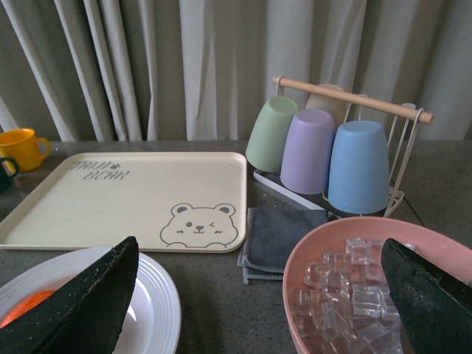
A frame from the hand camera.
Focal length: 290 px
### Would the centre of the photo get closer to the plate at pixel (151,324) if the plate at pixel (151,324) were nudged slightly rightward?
yes

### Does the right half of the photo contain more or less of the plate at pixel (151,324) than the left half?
less

